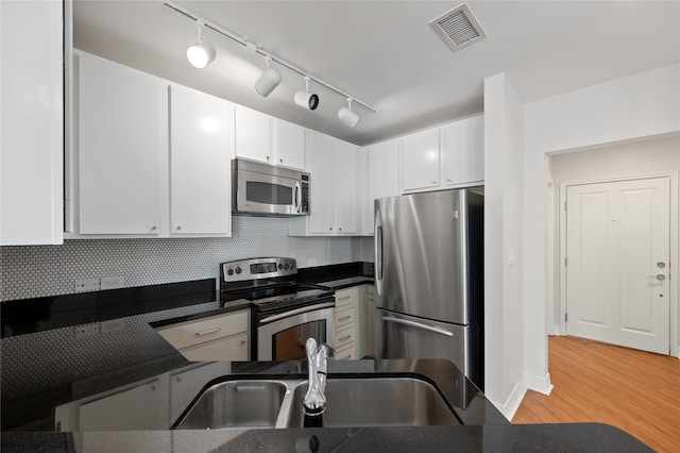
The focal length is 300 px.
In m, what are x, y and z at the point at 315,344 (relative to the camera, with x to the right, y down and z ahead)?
(-0.07, 0.32, 0.81)

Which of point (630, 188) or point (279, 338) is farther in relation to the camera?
point (630, 188)

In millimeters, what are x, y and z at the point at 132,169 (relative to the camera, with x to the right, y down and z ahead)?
(-1261, -345, 1796)

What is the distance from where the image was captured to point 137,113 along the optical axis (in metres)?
1.82

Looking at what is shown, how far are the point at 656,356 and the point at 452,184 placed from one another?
310 cm

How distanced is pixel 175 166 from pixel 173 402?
1.63 m

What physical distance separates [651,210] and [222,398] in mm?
4735

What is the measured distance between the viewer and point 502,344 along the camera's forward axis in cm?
211

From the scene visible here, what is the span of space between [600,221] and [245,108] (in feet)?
14.3

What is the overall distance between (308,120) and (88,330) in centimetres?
245

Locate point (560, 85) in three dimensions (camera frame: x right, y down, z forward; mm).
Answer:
(1767, -1129, 2371)

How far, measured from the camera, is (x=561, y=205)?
4.02 meters

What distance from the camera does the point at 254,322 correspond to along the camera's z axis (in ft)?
6.77

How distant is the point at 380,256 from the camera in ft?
8.73

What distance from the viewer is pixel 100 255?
1.91m

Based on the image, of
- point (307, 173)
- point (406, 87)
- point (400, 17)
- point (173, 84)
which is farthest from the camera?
point (307, 173)

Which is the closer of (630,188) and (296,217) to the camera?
(296,217)

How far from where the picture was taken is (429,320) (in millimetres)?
2363

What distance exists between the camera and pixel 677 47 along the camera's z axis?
6.17 feet

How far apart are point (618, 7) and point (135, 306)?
328cm

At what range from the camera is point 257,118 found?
244cm

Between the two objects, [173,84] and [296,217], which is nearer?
[173,84]

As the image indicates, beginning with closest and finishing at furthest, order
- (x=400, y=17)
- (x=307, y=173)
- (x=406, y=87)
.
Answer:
(x=400, y=17) < (x=406, y=87) < (x=307, y=173)
